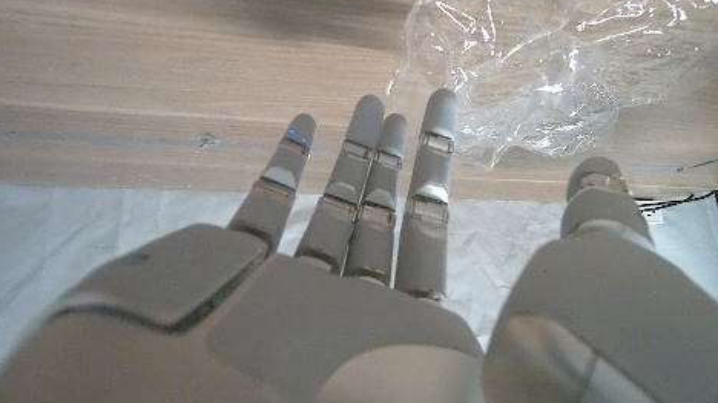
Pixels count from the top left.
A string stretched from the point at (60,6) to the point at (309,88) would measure 136 mm.
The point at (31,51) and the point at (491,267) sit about 642 mm from each other.
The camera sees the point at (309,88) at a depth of 262 mm.
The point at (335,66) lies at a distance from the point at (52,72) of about 196 mm.
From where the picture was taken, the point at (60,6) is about 192 mm away.
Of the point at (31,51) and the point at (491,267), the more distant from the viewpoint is the point at (491,267).
